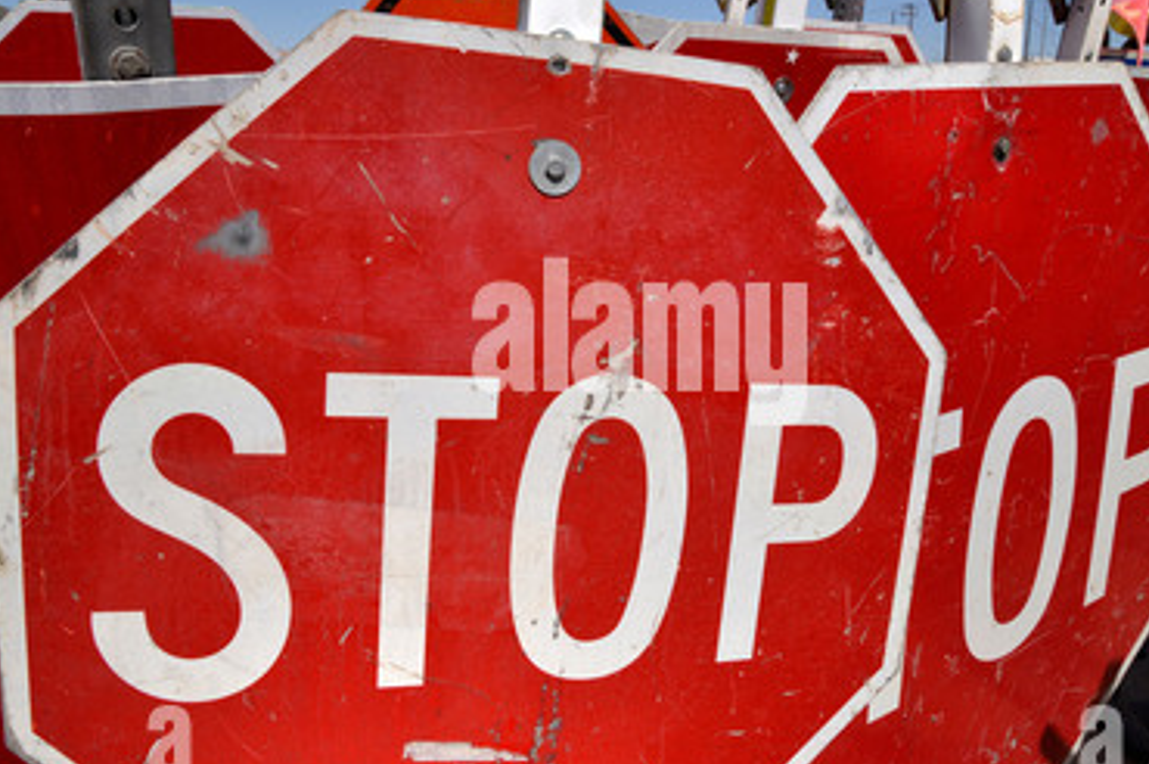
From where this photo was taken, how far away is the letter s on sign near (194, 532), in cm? 81.7 centimeters
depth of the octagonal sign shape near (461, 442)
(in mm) 848 millimeters
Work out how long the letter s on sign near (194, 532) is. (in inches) 9.6 inches
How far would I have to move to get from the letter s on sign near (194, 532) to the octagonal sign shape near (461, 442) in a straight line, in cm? 20.1 centimeters
